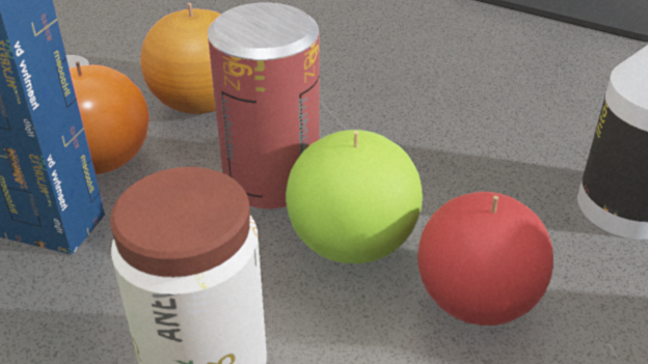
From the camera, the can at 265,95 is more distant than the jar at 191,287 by 4.6 inches.
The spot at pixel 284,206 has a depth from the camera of 19.1 inches.
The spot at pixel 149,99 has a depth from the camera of 23.4 inches.
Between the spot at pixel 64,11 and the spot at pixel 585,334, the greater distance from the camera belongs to the spot at pixel 64,11.
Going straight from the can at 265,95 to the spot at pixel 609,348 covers 9.4 inches.
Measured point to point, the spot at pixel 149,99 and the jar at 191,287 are 12.3 inches apart.
